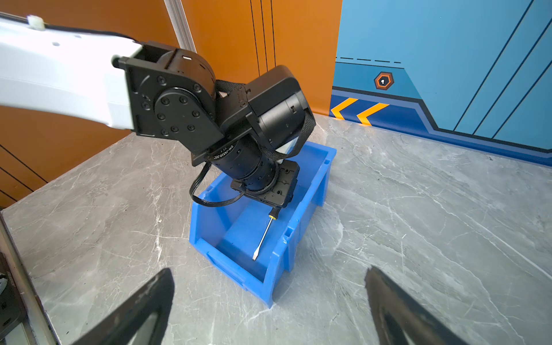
- Figure out the depth difference between the spot at pixel x=396, y=70 and the closer spot at pixel x=88, y=50
Measure in millimetres. A rough figure will do. Write numbers in words.
- three hundred forty-eight millimetres
- The spot at pixel x=325, y=95 to the spot at pixel x=117, y=210, how far in millimetres? A rough figure will do. Write numbers in words.
- six hundred forty-two millimetres
- Q: distance between the spot at pixel x=229, y=313 and the spot at pixel x=396, y=70 in millimetres? A rough figure will do. Write numbers in words.
- six hundred six millimetres
- does the spot at pixel x=229, y=313 exceed 560 millimetres in distance from the camera
- no
- Is the spot at pixel x=373, y=244 nearer to the camera than the spot at pixel x=325, y=95, or the other way round?
- the spot at pixel x=373, y=244
